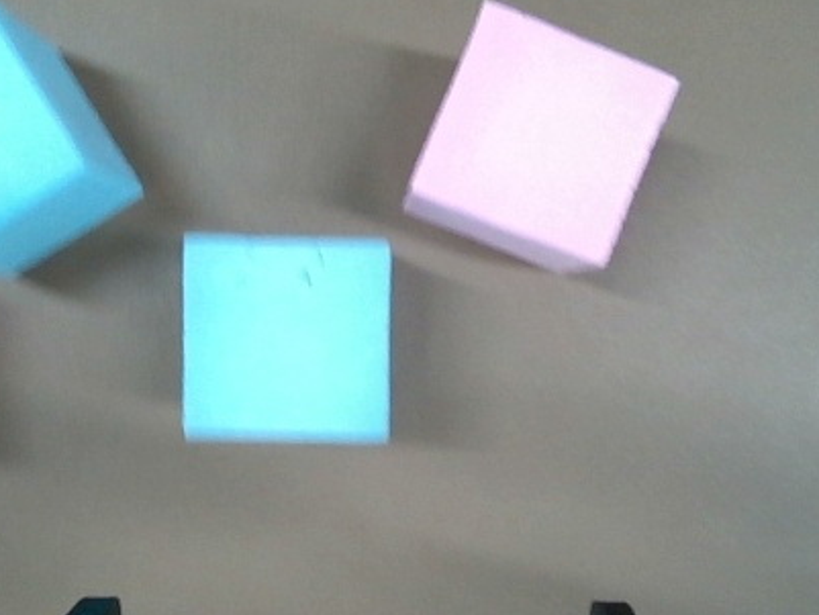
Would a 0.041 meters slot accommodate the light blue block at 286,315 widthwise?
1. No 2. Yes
1
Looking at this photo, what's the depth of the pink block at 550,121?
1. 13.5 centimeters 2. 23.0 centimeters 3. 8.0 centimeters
2
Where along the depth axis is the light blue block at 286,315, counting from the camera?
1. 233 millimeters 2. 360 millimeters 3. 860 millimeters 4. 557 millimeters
1
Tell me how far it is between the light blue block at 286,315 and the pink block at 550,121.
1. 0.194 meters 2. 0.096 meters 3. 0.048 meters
2
